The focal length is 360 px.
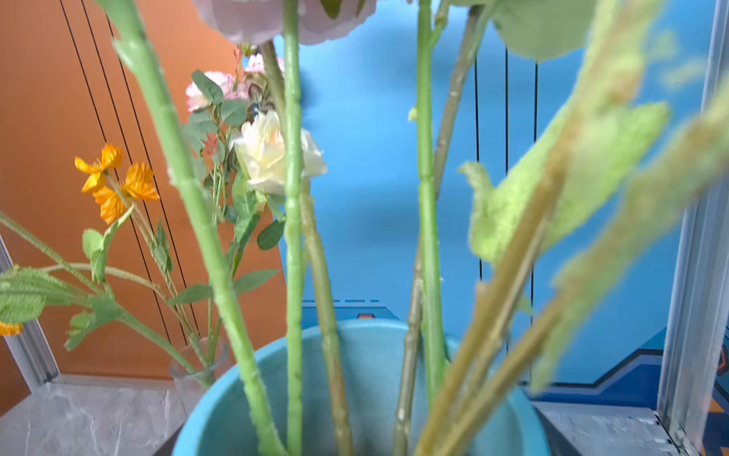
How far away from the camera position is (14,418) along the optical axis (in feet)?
2.25

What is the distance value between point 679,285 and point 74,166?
965 mm

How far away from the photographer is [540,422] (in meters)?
0.08

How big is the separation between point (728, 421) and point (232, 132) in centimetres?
71.7

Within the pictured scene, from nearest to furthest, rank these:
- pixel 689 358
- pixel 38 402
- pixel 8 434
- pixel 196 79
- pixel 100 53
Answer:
1. pixel 196 79
2. pixel 689 358
3. pixel 100 53
4. pixel 8 434
5. pixel 38 402

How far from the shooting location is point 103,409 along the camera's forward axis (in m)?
0.68

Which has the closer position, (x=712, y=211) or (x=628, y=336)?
(x=712, y=211)

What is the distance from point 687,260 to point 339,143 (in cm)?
48.9

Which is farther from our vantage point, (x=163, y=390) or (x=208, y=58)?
(x=163, y=390)

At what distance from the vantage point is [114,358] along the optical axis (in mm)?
778

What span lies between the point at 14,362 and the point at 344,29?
3.457 ft

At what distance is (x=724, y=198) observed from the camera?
0.41 metres

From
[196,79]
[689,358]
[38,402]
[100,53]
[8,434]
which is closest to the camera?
[196,79]

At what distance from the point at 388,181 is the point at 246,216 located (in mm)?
255

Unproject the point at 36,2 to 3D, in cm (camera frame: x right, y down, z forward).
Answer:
(-50.2, -32.3, 54.6)

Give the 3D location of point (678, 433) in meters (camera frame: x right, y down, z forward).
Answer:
(0.443, 0.271, 0.508)

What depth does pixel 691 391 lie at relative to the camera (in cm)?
49.6

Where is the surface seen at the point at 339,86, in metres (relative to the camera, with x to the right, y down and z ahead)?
(-0.035, -0.185, 0.497)

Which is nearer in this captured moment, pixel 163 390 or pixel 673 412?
pixel 673 412

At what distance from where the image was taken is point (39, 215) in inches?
27.10

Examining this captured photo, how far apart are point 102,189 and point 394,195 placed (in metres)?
0.37

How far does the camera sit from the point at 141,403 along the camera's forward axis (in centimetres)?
68.0

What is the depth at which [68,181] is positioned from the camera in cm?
64.9
